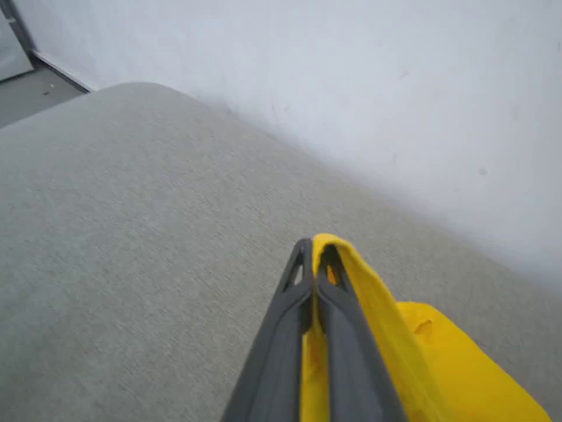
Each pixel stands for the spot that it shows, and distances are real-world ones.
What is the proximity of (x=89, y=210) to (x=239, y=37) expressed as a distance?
1.293 ft

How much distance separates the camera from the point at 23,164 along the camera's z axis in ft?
1.350

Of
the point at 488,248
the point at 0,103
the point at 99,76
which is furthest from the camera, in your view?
the point at 0,103

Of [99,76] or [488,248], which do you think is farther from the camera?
[99,76]

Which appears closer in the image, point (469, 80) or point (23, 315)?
point (23, 315)

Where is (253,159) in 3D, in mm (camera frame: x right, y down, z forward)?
(-40, -76, 436)

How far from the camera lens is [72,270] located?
296 millimetres

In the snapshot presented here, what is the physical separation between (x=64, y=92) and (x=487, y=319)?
5.999ft

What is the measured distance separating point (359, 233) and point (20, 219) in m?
0.380

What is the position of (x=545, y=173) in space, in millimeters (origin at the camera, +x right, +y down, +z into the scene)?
(325, -47, 315)

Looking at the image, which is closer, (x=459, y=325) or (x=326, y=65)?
(x=459, y=325)

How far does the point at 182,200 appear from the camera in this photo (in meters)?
0.360

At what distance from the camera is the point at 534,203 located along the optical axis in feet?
1.122

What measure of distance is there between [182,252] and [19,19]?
176.9 cm

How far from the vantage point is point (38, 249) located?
0.313 m

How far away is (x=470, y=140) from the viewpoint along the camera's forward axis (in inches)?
14.10

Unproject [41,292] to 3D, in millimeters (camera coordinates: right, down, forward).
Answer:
(-217, 74, 282)

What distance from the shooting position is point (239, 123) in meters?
0.517

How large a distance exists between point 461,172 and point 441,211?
8.4 centimetres

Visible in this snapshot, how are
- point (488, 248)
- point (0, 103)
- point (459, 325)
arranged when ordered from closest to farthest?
point (459, 325)
point (488, 248)
point (0, 103)

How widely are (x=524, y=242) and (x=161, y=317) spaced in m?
0.472

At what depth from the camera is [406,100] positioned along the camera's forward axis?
0.388 metres

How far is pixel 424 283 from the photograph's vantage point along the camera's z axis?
297mm
